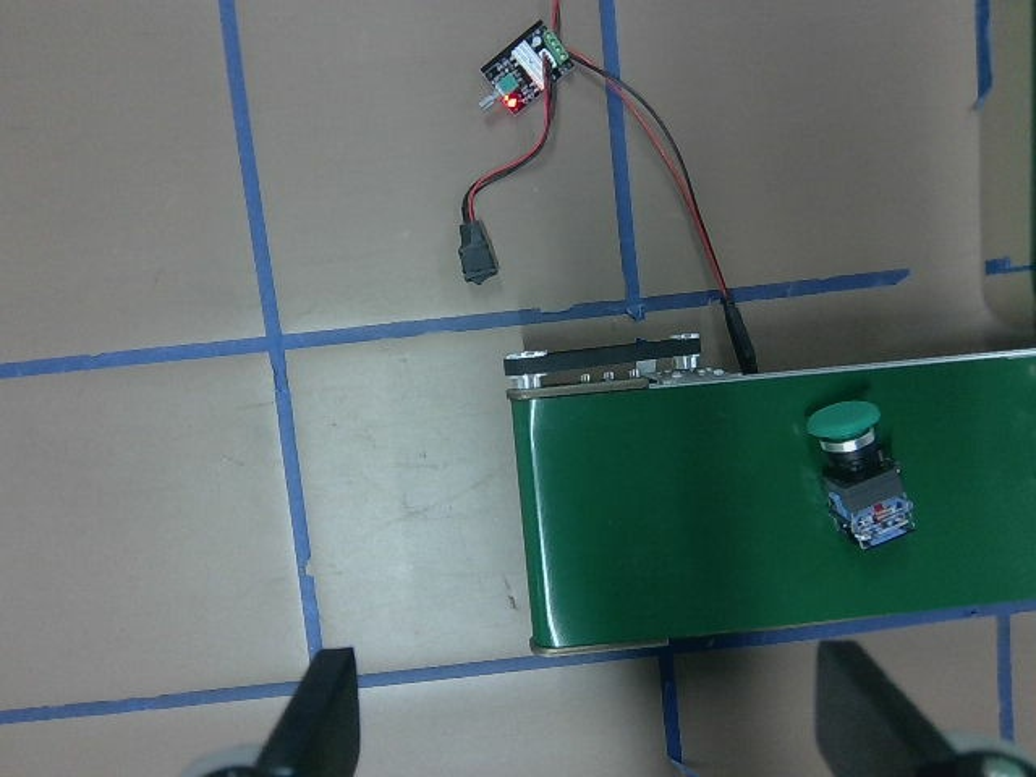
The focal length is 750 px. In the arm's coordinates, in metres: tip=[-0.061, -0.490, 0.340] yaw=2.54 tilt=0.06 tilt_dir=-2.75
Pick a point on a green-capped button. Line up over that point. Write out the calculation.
Green-capped button: at (844, 420)
Going straight down, the gripper lands at: (531, 462)
Error right in the picture ≈ 0.178 m
Error up in the picture ≈ 0.022 m
Picture right, in the arm's axes = (cos(yaw), sin(yaw)) = (cos(2.54), sin(2.54)) = (-0.824, 0.566)
Picture up, in the arm's axes = (-sin(yaw), cos(yaw)) = (-0.566, -0.824)
Move = error right * picture right + error up * picture up = 0.178 * (-0.824, 0.566) + 0.022 * (-0.566, -0.824) = (-0.159, 0.083) m
Goal = tip + move = (-0.061, -0.490) + (-0.159, 0.083) = (-0.220, -0.407) m
Distance to move = sqrt((-0.159)^2 + 0.083^2) = 0.179 m
Lined up already (within 0.02 m)? 0.179 >= 0.02, so no
